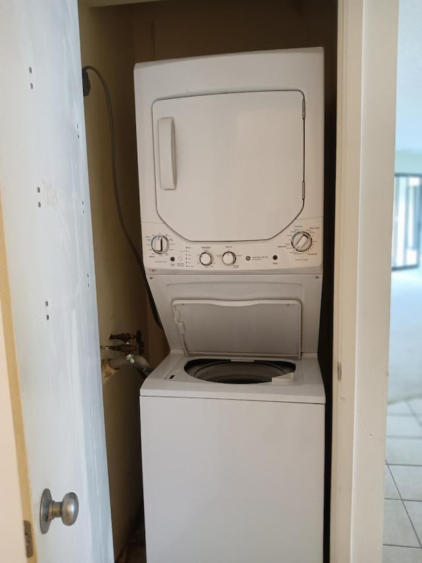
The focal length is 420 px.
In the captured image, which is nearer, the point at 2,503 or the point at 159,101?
the point at 2,503

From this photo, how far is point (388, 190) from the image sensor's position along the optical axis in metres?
1.24

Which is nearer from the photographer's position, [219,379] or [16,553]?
[16,553]

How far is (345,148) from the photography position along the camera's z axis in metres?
1.25

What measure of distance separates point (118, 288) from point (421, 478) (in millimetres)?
2050

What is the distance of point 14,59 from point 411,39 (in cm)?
274

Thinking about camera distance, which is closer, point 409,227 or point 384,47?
point 384,47

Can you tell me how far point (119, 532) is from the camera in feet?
6.13

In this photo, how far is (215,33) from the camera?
202 cm

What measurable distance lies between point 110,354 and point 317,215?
1002mm

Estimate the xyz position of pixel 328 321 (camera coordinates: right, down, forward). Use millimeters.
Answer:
(583, 196, 2092)

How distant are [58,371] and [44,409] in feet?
0.27

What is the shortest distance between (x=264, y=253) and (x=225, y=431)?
658 millimetres

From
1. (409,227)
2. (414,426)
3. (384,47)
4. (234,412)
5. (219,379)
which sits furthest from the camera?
(409,227)

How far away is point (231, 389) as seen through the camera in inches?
60.0

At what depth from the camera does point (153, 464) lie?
1597mm

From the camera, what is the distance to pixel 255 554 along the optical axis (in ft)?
5.10

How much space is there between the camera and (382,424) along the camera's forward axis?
1351mm

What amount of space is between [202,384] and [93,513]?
68 centimetres

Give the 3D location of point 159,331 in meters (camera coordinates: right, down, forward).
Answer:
(-0.28, 0.27, 2.31)

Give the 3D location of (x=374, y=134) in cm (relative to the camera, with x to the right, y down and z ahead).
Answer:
(48, -43, 123)

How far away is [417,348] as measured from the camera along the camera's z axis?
4672 mm

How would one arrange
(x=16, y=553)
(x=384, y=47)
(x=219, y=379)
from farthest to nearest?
(x=219, y=379), (x=384, y=47), (x=16, y=553)
